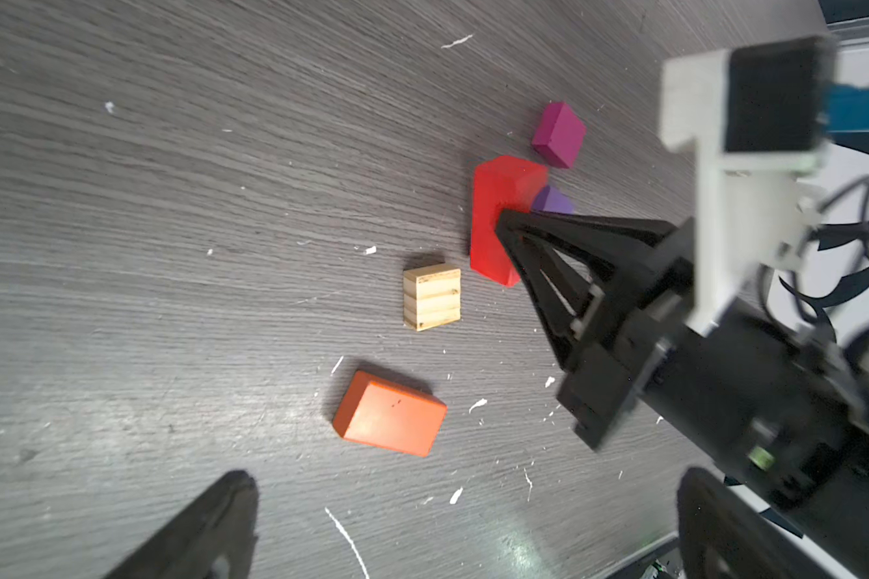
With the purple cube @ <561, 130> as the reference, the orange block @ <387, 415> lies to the left in the picture.
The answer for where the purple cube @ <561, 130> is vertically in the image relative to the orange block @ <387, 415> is up.
